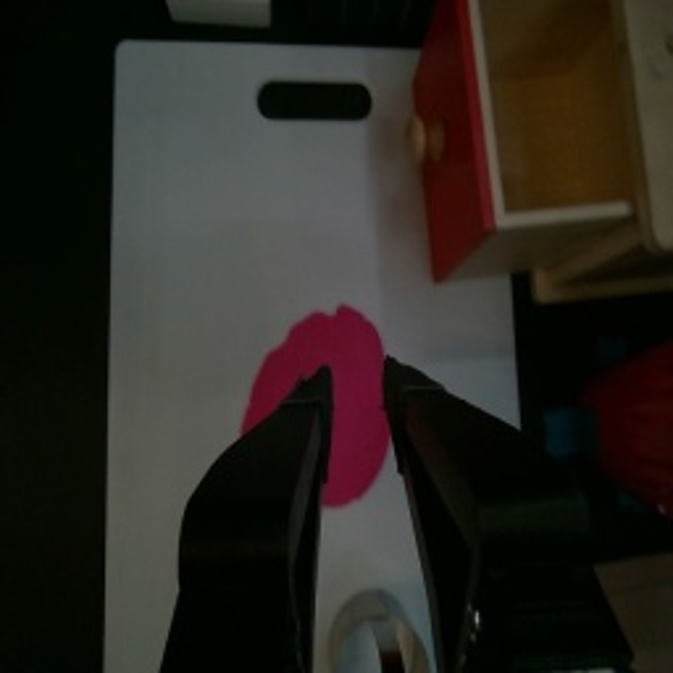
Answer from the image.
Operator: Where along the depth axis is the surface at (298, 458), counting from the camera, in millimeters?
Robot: 87
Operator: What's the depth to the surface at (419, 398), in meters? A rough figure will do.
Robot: 0.11
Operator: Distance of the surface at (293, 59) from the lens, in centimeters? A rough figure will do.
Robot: 32
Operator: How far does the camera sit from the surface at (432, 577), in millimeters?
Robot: 104
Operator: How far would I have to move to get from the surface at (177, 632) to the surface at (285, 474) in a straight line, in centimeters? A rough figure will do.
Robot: 3
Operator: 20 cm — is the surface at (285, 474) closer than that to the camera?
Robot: yes
